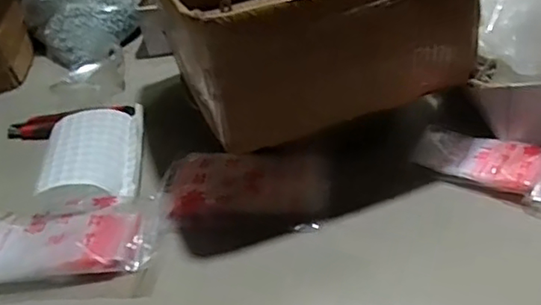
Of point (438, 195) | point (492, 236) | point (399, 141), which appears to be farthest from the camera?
point (399, 141)

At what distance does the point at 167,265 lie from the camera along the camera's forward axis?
51.2 centimetres

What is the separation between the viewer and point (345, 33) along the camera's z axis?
18.35 inches

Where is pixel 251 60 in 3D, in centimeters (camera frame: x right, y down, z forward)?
(-1.3, -6.9, 45.6)

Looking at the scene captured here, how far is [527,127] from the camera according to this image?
0.537 m

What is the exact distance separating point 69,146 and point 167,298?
0.211 meters

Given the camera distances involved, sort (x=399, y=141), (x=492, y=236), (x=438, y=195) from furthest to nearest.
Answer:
(x=399, y=141) → (x=438, y=195) → (x=492, y=236)

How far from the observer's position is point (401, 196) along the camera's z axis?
53.7 centimetres

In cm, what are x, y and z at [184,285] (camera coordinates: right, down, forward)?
(-6.9, 11.0, 50.0)

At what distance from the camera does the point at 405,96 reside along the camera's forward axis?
0.520 meters

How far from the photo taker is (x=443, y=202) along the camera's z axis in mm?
518

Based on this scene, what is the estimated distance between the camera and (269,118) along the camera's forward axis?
0.493m

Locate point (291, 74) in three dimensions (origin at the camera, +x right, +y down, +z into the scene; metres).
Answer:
(0.018, -0.062, 0.475)

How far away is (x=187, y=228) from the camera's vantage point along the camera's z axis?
1.749 ft

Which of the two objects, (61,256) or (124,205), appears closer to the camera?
(61,256)

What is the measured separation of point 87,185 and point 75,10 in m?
0.344

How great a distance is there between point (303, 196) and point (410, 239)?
0.110 metres

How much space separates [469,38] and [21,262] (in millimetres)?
420

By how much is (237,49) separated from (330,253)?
0.184m

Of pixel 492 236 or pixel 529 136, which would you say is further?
pixel 529 136

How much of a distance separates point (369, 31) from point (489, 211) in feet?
0.612

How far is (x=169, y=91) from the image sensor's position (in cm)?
77.3

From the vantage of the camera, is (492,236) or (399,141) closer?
(492,236)
